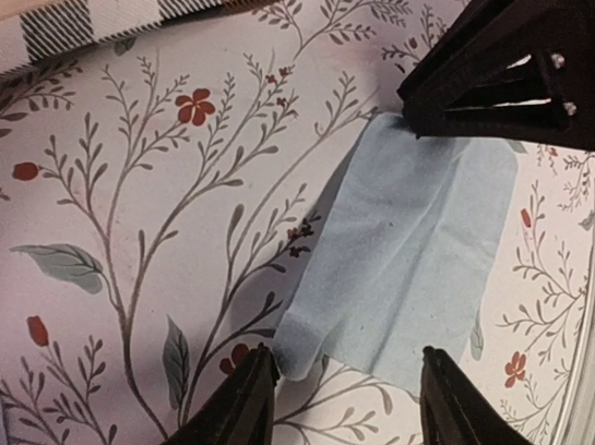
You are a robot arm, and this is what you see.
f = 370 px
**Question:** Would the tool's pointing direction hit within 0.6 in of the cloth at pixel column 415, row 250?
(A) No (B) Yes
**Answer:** A

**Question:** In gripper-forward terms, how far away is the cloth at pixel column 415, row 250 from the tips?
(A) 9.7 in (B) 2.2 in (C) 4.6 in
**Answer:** B

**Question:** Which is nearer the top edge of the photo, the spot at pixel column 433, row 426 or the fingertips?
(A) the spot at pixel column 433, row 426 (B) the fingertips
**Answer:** B

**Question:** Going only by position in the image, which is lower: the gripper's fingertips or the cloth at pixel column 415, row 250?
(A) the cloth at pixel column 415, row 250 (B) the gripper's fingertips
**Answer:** B

